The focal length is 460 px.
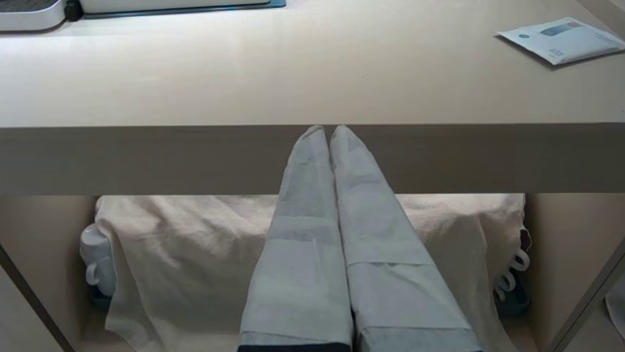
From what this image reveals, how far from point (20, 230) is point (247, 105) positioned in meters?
0.398

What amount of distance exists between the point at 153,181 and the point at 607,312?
826 mm

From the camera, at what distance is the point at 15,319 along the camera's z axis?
0.674m

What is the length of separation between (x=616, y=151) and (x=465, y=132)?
0.532ft

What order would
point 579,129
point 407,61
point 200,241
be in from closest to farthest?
point 579,129 → point 407,61 → point 200,241

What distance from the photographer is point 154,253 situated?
759 millimetres

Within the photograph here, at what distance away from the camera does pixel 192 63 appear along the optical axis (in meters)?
0.537

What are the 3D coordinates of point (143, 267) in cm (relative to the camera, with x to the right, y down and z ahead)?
(-28.7, 15.5, 76.5)

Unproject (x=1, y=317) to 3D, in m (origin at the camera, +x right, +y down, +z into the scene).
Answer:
(-0.471, 0.214, 0.670)

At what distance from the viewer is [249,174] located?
1.598ft

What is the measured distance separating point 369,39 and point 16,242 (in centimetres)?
54.8

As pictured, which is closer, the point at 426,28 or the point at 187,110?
the point at 187,110

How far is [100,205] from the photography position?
78.7 centimetres

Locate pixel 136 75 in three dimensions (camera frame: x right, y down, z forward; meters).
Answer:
(-0.203, -0.116, 0.517)

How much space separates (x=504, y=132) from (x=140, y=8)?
1.691 ft

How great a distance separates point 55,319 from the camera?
0.710 metres

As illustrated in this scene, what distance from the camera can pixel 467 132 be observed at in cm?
45.4

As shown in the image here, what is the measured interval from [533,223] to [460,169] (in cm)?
39.4

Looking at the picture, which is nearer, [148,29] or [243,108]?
[243,108]

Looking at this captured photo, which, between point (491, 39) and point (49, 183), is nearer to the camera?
point (49, 183)

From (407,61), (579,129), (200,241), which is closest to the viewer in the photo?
(579,129)

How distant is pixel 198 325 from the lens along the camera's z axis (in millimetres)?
802

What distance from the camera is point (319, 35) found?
0.593m
